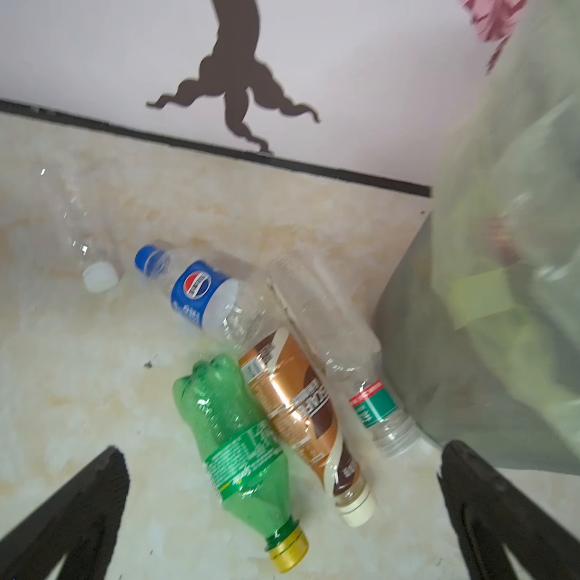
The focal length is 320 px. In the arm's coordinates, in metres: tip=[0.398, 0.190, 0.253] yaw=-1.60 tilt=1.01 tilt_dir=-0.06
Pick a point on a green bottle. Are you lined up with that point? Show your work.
Green bottle: pixel (243, 457)
Going straight down, the gripper lands at: (266, 475)
Offset right in the image ≈ -0.018 m
Offset up in the image ≈ 0.010 m
Image right, in the arm's axes = (cos(yaw), sin(yaw)) = (cos(-1.60), sin(-1.60)) = (-0.029, -1.000)
Image up, in the arm's axes = (-sin(yaw), cos(yaw)) = (1.000, -0.029)
Move = offset right * image right + offset up * image up = -0.018 * (-0.029, -1.000) + 0.010 * (1.000, -0.029) = (0.011, 0.018) m
New position = tip + move = (0.398, 0.190) + (0.011, 0.018) = (0.409, 0.208) m
Length of the move = sqrt(0.011^2 + 0.018^2) = 0.021 m
Lined up (within 0.02 m)? 0.021 >= 0.02, so no
